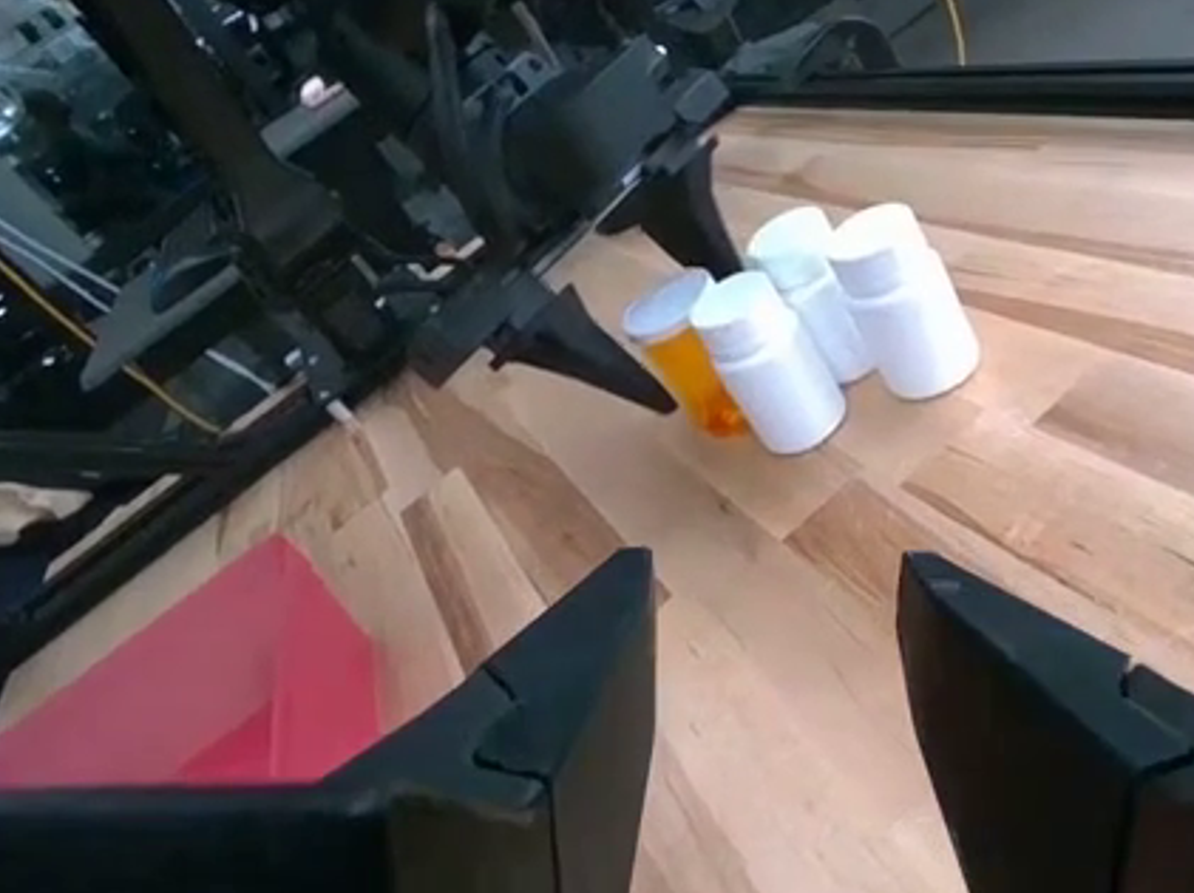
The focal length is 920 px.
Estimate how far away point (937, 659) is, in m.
0.090
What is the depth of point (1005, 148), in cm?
49.4
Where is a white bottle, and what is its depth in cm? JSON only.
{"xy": [764, 355], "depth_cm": 36.1}
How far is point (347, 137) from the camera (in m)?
1.159
